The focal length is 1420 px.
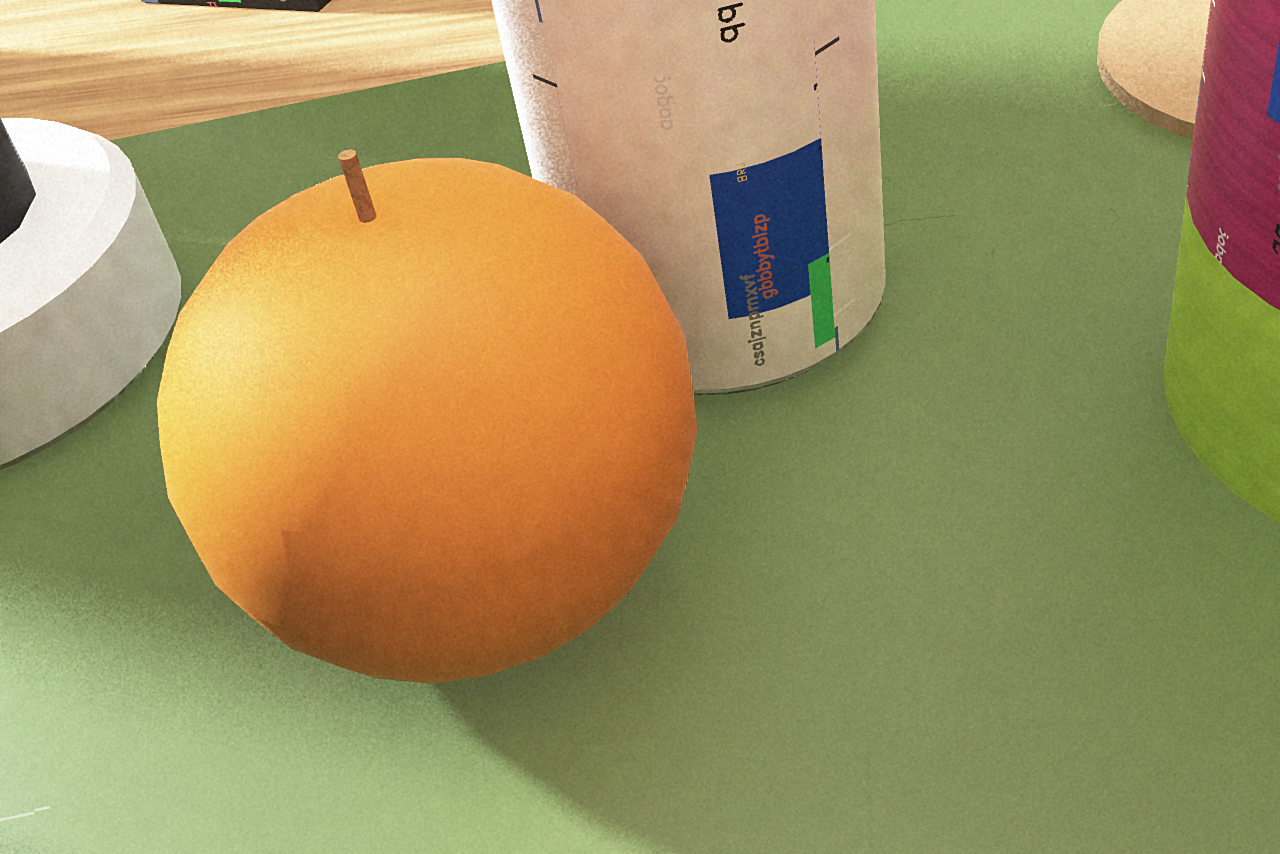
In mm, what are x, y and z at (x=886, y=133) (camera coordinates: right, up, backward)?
(58, 69, -334)

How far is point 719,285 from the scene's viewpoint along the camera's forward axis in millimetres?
252

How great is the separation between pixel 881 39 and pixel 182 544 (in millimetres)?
217

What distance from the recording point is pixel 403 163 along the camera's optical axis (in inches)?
8.37

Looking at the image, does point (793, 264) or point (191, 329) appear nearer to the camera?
point (191, 329)

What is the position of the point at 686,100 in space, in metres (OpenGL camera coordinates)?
(0.007, 0.052, -0.227)

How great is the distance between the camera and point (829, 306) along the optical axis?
26.3 centimetres

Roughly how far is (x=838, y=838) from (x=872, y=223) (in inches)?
4.59

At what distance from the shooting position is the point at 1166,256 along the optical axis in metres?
0.286

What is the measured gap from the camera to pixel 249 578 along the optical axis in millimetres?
196

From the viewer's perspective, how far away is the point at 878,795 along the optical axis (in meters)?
0.205

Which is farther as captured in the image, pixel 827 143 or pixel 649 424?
pixel 827 143

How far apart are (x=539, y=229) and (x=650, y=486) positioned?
0.130ft

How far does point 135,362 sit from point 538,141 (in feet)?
0.354

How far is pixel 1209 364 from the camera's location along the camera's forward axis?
0.232 m

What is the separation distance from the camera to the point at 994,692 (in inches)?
8.48

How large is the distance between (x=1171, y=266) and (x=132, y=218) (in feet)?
0.699

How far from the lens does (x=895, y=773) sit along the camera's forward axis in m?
0.208

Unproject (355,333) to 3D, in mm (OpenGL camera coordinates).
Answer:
(-37, 12, -186)

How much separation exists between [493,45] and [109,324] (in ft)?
0.514

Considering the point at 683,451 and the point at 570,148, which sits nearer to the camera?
the point at 683,451
